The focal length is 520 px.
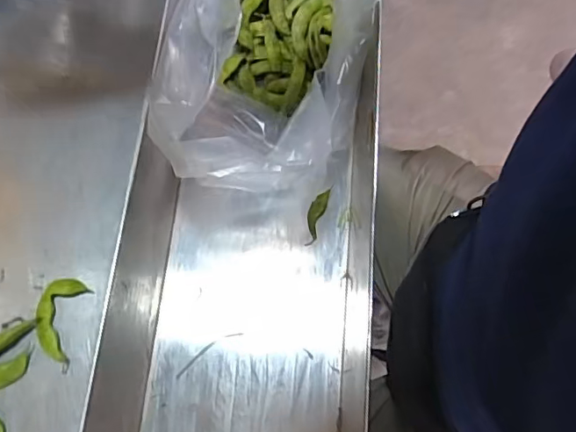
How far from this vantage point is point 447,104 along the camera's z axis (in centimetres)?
127.7

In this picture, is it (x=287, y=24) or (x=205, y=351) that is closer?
(x=205, y=351)

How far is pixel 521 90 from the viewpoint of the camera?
1272mm

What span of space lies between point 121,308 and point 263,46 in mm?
345

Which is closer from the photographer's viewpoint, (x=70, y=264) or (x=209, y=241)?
(x=70, y=264)

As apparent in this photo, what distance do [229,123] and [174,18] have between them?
0.11 metres

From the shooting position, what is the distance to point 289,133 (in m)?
0.51

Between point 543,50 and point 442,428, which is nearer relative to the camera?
point 442,428

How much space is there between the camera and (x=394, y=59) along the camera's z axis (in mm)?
1280

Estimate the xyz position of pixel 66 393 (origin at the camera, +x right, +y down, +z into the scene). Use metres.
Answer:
(-0.164, 0.132, 0.395)

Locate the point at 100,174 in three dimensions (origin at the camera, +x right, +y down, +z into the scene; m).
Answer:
(-0.161, -0.036, 0.456)

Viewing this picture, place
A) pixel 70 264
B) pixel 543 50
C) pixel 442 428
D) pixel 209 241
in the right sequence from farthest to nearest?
pixel 543 50, pixel 209 241, pixel 442 428, pixel 70 264

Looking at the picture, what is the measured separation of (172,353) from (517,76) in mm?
1126

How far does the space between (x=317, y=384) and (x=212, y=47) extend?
363mm

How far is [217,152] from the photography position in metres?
0.45

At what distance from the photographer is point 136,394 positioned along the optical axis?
21.09 inches

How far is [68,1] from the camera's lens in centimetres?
50.4

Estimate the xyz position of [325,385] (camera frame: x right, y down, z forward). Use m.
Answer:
(0.039, 0.176, 0.540)

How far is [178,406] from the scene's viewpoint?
532 millimetres

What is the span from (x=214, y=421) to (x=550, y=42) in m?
1.23

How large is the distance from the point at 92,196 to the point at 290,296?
0.23 meters

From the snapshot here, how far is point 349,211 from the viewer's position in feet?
1.96

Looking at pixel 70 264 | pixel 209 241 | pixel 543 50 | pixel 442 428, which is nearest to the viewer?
pixel 70 264
